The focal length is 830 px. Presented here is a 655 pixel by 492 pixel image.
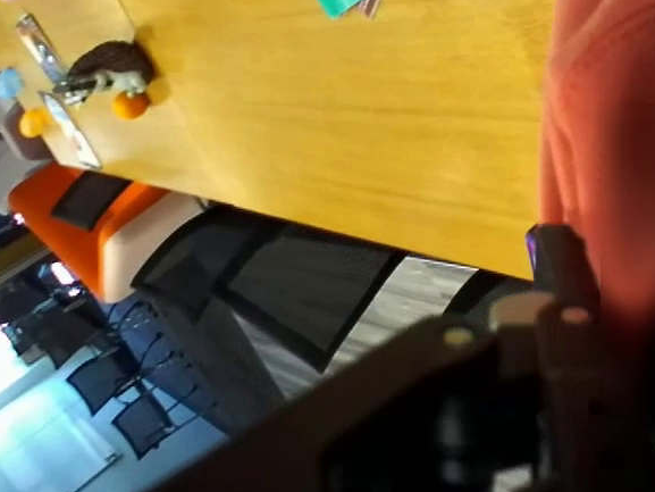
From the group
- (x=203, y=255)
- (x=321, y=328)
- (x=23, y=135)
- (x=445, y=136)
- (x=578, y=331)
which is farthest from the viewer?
(x=23, y=135)

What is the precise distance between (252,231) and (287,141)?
0.64 metres

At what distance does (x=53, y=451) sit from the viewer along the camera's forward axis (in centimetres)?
650.1

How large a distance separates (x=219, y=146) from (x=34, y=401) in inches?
205.75

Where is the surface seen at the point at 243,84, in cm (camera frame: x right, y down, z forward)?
(-15.1, -29.7, 154.1)

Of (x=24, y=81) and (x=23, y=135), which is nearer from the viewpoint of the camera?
(x=24, y=81)

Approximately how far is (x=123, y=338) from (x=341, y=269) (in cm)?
455.5

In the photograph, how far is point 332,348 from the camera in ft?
5.26

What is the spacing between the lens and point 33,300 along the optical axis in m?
6.41

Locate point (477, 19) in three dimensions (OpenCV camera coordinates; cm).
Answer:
(17.6, -26.6, 95.0)

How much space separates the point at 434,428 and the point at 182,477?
37mm

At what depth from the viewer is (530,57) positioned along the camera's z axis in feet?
3.02

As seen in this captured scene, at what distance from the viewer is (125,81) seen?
179.8 centimetres

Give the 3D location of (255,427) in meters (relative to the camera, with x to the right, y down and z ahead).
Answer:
(-0.008, 0.022, 0.104)

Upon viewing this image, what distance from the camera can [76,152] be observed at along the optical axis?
2.74 meters

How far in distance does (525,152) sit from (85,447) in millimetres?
6115

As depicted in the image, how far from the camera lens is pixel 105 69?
5.751 feet

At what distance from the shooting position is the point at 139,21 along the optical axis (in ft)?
5.70

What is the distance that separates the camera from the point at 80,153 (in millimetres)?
2733

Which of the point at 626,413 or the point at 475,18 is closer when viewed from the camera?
the point at 626,413

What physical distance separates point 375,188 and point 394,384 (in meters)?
1.29

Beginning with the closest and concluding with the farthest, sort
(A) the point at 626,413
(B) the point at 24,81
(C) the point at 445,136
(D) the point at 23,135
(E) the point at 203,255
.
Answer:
(A) the point at 626,413, (C) the point at 445,136, (E) the point at 203,255, (B) the point at 24,81, (D) the point at 23,135
